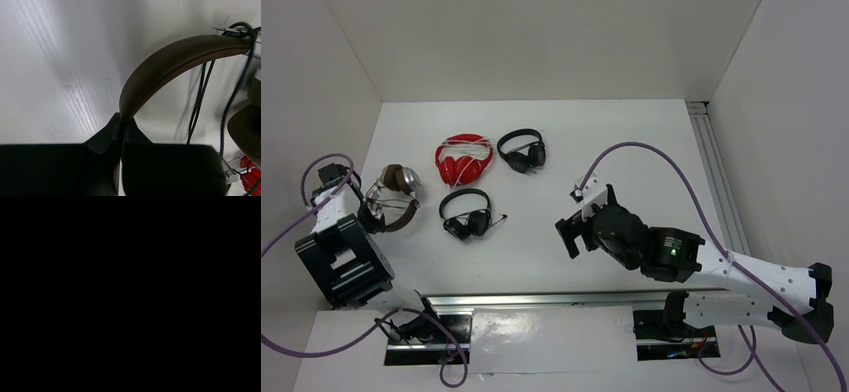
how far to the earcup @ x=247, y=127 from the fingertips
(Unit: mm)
132 mm, roughly.
